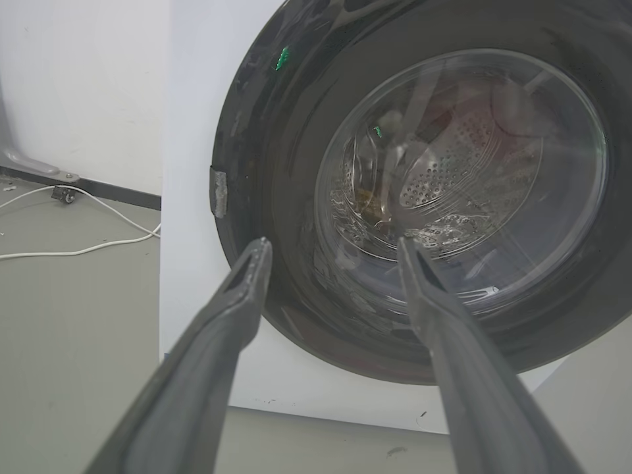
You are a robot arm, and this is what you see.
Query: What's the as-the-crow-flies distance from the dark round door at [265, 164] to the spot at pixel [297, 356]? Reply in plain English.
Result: The estimated distance from the spot at pixel [297, 356] to the dark round door at [265, 164] is 32.8 cm.
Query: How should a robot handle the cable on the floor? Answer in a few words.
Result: Avoid snagging or pulling it.
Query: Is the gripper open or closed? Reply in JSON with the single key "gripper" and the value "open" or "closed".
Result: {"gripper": "open"}
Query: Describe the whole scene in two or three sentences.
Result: A gripper with two grey fingers is in front of a white front-loading washing machine with a dark, round door. Through the clear window, a metal drum with holes can be seen. To the left, a white cable runs across a grey floor near a white wall.
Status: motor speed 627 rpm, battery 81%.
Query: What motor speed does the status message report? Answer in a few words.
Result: 627 rpm
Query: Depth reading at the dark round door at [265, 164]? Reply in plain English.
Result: The dark round door at [265, 164] lies at roughly 31.5 cm from the camera.
